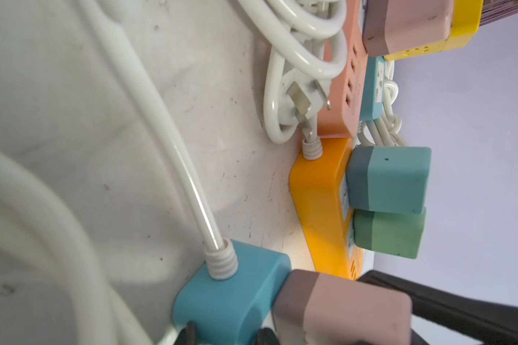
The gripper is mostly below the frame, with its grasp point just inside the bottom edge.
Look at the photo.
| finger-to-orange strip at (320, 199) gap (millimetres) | 114 |
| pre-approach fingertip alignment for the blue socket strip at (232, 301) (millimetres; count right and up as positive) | (1, 16) |
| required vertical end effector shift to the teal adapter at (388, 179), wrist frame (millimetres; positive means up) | 28 |
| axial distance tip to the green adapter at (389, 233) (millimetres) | 101 |
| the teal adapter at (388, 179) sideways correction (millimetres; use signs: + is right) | 105 |
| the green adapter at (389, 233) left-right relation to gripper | right |
